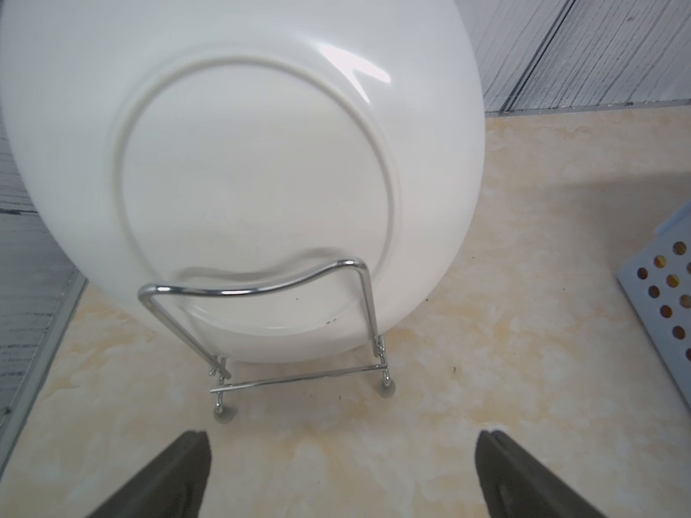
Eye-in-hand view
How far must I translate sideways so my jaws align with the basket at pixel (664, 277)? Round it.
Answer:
right 9 in
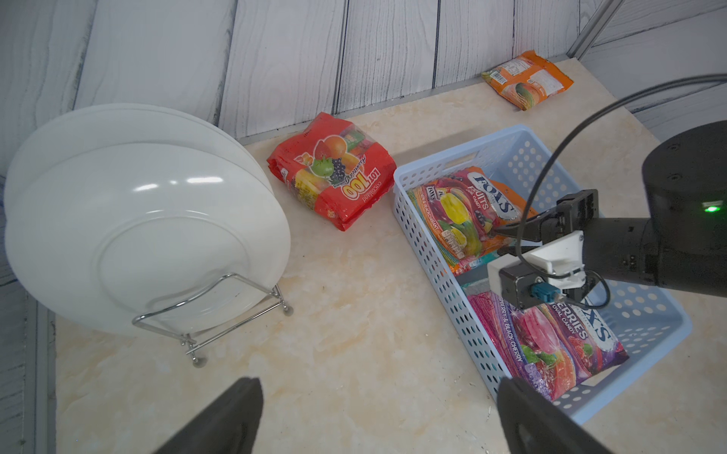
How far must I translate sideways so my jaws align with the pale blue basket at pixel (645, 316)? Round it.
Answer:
right 15 in
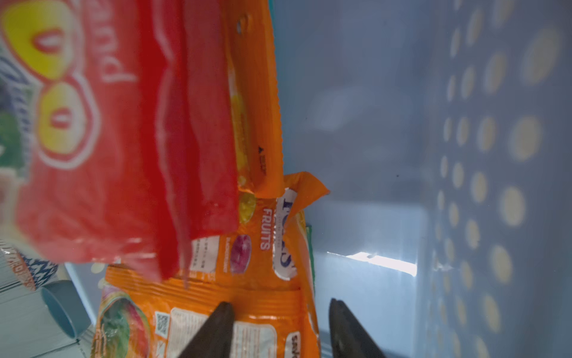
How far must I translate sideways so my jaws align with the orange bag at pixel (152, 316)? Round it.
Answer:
left 3 in
